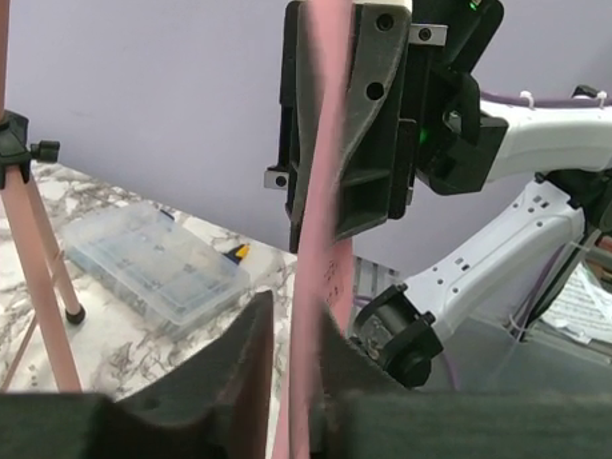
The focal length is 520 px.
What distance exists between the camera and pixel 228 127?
0.797 meters

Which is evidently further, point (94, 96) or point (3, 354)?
point (94, 96)

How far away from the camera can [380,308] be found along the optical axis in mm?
549

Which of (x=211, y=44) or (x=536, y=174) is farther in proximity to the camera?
(x=211, y=44)

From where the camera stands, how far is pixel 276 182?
0.938ft

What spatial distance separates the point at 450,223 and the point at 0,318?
62.7cm

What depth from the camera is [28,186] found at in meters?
0.305

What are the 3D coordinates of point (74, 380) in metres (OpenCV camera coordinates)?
(-0.146, 0.095, 0.327)

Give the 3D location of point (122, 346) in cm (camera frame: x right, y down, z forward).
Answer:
(-20.0, 12.7, 56.6)

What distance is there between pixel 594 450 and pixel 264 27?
75.5 cm

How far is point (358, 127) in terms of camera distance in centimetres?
22.6

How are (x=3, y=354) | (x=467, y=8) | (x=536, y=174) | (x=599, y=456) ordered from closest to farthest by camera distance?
1. (x=599, y=456)
2. (x=467, y=8)
3. (x=3, y=354)
4. (x=536, y=174)

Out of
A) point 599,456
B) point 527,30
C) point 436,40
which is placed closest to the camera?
point 599,456

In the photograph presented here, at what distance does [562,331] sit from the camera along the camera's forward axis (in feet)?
2.953

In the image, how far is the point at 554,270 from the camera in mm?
794

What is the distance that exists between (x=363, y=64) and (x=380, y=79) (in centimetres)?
1.0

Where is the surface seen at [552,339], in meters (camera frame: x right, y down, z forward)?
(0.419, 0.186, 0.874)

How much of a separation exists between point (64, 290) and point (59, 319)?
0.216 metres

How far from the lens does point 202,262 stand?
2.225 feet

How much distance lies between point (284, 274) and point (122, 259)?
9.57 inches

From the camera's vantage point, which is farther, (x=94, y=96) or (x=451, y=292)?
(x=94, y=96)

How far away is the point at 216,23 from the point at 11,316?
18.11 inches

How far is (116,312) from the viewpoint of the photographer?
0.605m
